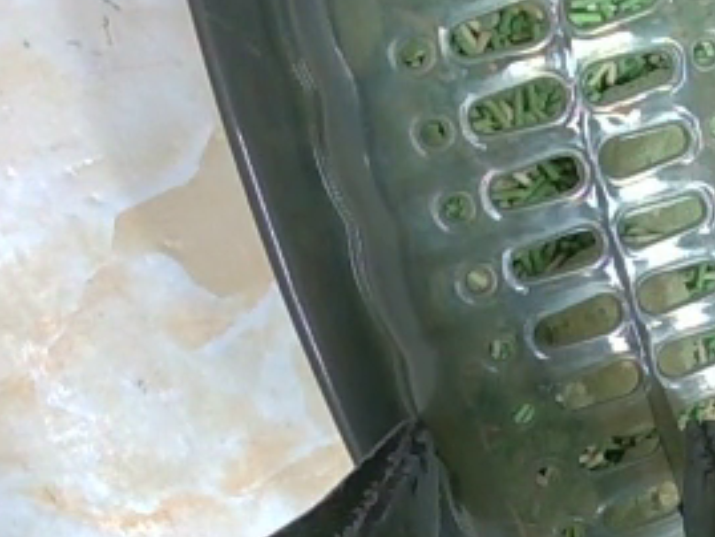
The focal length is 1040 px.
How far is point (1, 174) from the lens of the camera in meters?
0.209

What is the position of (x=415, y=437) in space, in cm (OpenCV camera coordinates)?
(0.8, 2.2, 13.8)

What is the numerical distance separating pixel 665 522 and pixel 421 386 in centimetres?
4.1

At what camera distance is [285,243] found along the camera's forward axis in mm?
144

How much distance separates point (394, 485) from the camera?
4.64 inches

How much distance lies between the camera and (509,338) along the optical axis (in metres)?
0.138

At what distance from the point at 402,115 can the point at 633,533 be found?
6.7cm

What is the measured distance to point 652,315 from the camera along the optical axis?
13.8cm

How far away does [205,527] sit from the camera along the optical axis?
225 millimetres

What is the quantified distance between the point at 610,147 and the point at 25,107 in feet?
0.388

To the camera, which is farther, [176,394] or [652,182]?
[176,394]

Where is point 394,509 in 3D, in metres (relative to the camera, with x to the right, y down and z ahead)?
(0.004, 0.026, 0.111)

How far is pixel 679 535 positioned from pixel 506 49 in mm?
73

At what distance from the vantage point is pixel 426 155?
0.134 meters

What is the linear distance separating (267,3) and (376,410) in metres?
0.056

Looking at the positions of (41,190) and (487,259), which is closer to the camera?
(487,259)

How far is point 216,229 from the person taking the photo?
0.692ft

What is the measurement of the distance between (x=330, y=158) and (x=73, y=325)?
9.6cm

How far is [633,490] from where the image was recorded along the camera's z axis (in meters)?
0.143

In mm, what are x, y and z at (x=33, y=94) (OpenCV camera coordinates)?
(-58, -32, 206)

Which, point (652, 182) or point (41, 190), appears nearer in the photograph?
point (652, 182)
